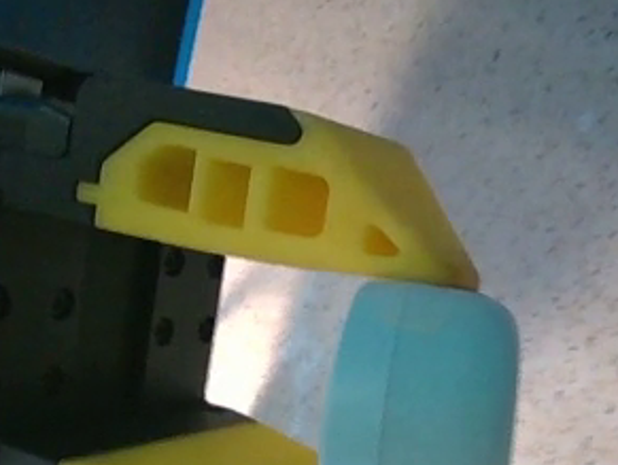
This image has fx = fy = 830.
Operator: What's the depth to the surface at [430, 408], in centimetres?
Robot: 10.9 centimetres.
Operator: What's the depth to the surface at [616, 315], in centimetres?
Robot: 27.9 centimetres.
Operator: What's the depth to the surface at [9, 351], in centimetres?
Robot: 15.8 centimetres.
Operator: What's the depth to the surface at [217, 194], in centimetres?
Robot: 14.0 centimetres.
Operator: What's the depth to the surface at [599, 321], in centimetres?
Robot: 28.5 centimetres.
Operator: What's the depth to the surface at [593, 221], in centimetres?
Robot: 29.3 centimetres.
